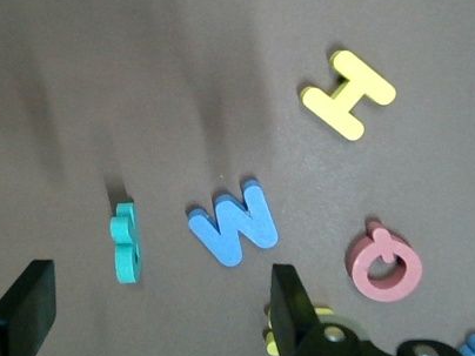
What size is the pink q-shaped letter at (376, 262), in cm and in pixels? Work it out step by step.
Real span ≈ 3.6 cm
Edges: (354, 246), (414, 289)
Span in the image = √((414 − 354)² + (289 − 246)²) = 74 px
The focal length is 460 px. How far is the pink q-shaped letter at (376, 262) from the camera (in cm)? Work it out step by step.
Depth = focal length × real span ÷ span in the image = 460 × 3.6 ÷ 74 = 22.4 cm
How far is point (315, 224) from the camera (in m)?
0.219
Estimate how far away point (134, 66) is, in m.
0.206
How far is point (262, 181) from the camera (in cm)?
21.5
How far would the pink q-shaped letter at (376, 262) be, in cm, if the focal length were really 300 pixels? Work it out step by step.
Depth = focal length × real span ÷ span in the image = 300 × 3.6 ÷ 74 = 14.6 cm
